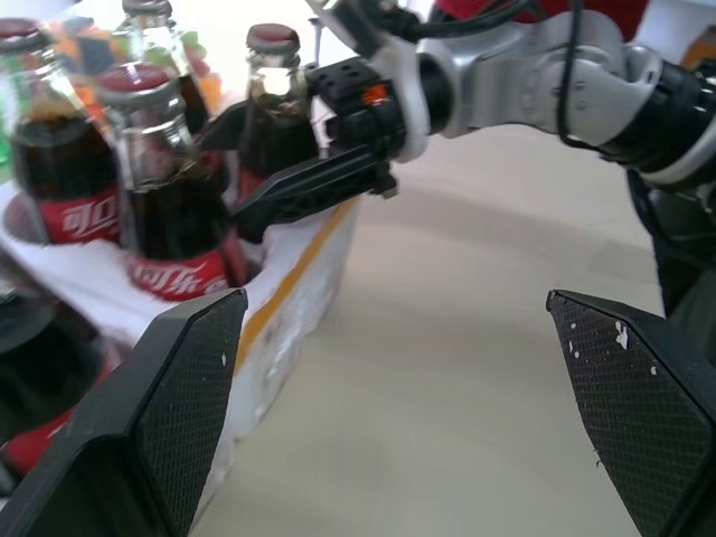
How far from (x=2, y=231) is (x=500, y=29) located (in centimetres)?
28.0

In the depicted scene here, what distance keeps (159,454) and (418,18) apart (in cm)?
22.8

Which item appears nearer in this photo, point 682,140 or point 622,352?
point 622,352

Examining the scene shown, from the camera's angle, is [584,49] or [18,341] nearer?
[18,341]

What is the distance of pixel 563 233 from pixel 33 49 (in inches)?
16.84

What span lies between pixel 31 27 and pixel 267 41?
100 mm

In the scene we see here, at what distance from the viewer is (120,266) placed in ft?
0.704

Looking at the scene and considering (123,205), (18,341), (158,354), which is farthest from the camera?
(123,205)

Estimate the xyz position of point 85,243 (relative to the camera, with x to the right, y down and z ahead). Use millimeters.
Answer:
(-138, -14, 221)

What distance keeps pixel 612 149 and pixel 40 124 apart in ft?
0.984

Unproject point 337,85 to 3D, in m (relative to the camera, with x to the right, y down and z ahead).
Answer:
(-0.011, -0.098, 0.232)

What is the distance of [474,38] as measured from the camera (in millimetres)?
233

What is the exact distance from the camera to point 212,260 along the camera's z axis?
0.203 m

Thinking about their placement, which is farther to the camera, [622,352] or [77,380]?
[77,380]

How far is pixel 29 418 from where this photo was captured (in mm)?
147

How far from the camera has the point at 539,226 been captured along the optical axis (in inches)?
17.31

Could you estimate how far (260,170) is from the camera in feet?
0.816

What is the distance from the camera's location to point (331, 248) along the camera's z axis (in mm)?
280

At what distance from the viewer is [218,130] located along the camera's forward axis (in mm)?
262

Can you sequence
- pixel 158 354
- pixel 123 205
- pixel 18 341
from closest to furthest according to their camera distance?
1. pixel 158 354
2. pixel 18 341
3. pixel 123 205

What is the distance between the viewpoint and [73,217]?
21.5 centimetres

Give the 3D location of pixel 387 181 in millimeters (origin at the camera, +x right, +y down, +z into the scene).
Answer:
(16, -47, 232)

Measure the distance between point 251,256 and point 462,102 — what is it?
0.145m
